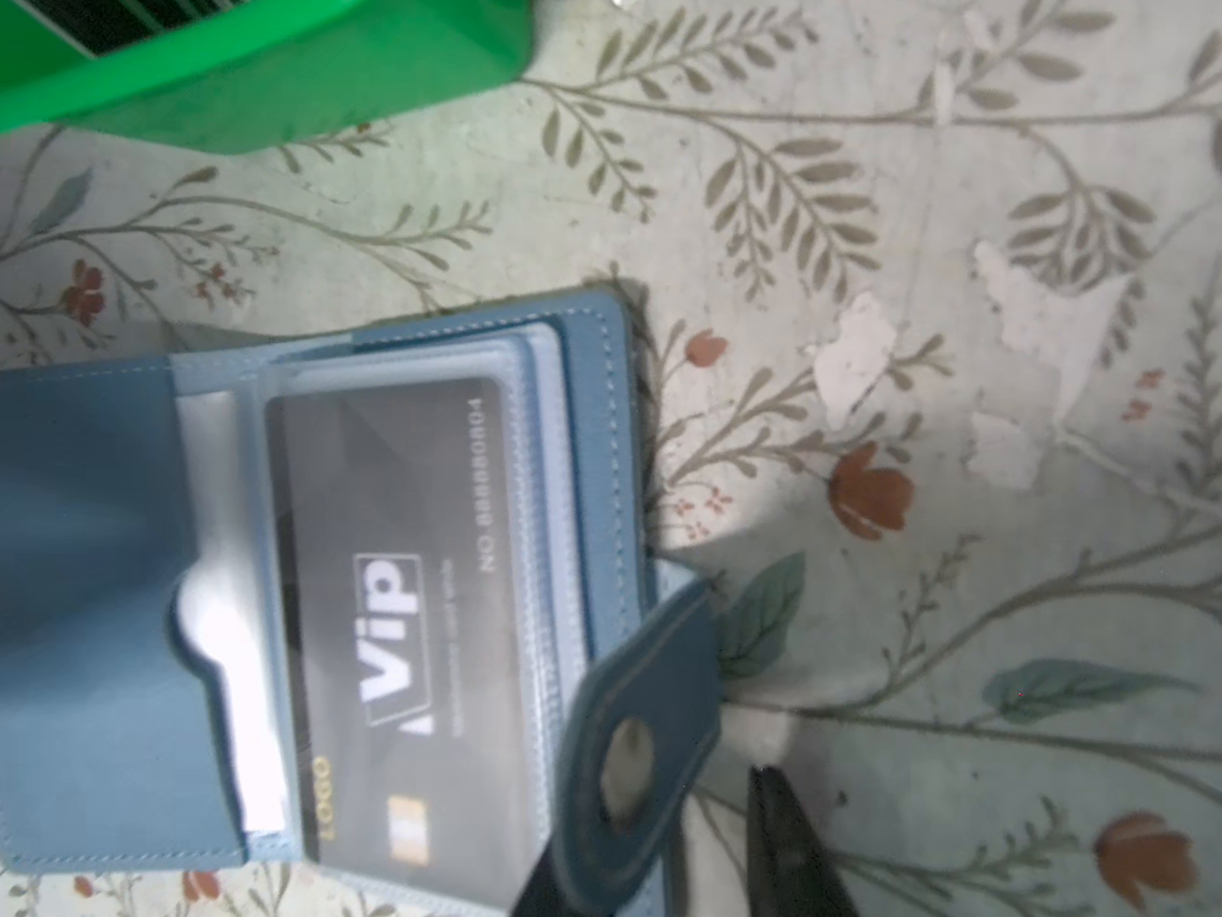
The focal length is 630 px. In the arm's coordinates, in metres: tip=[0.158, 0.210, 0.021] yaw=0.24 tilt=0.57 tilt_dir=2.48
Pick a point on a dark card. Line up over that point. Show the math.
Dark card: at (391, 613)
Spot straight below the gripper: (703, 764)
Offset right in the image ≈ -0.054 m
Offset up in the image ≈ 0.022 m
Image right, in the arm's axes = (cos(yaw), sin(yaw)) = (cos(0.24), sin(0.24)) = (0.971, 0.238)
Image up, in the arm's axes = (-sin(yaw), cos(yaw)) = (-0.238, 0.971)
Move = offset right × image right + offset up × image up = -0.054 × (0.971, 0.238) + 0.022 × (-0.238, 0.971) = (-0.058, 0.009) m
Target = tip + move = (0.158, 0.210) + (-0.058, 0.009) = (0.100, 0.219) m
Length of the move = √((-0.058)² + 0.009²) = 0.059 m
Lined up to begin with (within 0.02 m)? 0.059 ≥ 0.02, so no
